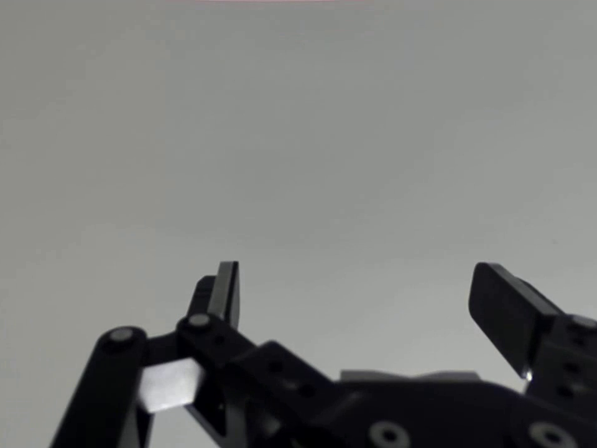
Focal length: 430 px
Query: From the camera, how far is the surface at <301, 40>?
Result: It's 0.257 meters away.
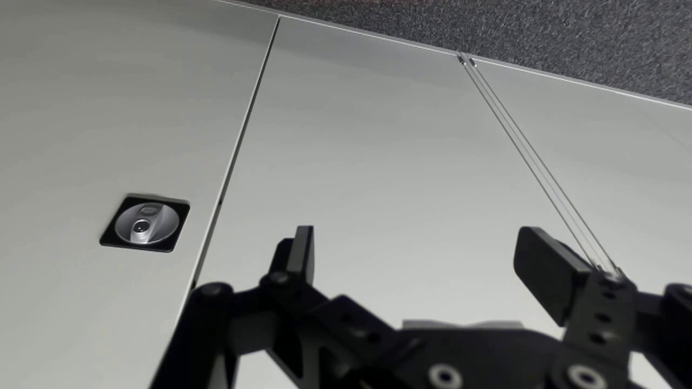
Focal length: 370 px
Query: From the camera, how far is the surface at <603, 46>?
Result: It's 1.314 meters away.
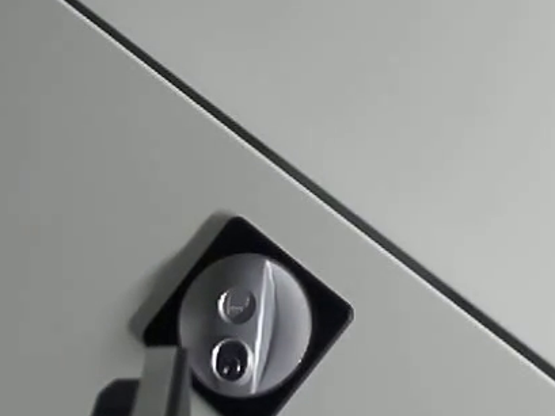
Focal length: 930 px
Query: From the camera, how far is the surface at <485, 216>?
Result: It's 0.493 meters away.
